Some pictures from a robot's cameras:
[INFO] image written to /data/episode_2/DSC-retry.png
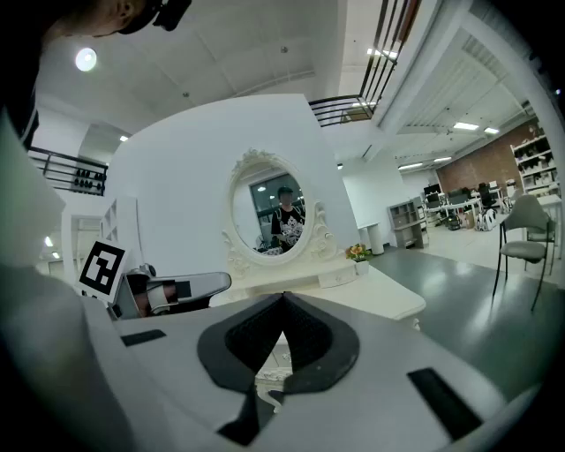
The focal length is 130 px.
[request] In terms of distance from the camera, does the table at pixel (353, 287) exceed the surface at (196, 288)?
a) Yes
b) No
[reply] a
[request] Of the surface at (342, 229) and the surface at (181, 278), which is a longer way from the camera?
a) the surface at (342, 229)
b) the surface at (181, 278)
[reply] a
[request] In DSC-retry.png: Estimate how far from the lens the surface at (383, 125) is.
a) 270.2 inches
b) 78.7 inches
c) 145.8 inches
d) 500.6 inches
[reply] b
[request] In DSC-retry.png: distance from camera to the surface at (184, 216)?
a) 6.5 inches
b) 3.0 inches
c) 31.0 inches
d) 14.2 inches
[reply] c
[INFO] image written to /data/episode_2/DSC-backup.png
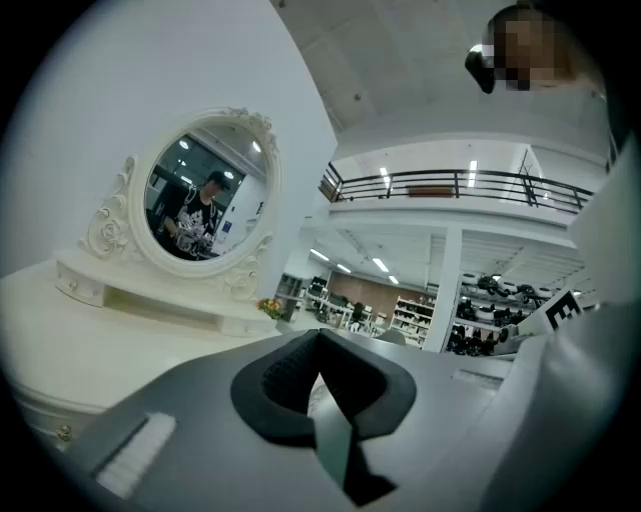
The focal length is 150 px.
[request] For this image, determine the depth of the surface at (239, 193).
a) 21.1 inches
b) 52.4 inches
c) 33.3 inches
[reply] a
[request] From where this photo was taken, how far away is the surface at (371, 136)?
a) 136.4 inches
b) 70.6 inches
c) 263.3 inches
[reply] a
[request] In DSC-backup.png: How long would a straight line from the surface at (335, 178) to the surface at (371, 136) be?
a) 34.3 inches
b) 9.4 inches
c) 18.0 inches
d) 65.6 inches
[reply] d
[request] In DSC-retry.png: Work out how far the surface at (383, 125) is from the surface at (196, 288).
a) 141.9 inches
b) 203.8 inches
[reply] a
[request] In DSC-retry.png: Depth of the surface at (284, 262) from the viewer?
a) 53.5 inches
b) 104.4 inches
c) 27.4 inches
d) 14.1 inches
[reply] c
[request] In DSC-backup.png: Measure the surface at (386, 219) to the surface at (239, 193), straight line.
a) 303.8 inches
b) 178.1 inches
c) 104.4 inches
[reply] c
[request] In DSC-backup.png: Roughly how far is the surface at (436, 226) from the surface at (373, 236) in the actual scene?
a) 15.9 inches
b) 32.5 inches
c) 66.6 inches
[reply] c
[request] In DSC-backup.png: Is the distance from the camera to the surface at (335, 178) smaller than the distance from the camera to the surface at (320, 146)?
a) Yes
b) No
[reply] b
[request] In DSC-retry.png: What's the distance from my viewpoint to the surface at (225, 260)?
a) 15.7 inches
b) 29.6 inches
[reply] b
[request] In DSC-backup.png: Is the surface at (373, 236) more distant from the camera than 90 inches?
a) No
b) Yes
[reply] b
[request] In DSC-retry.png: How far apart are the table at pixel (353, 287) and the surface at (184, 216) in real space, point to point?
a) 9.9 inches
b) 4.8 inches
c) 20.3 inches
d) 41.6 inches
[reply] d
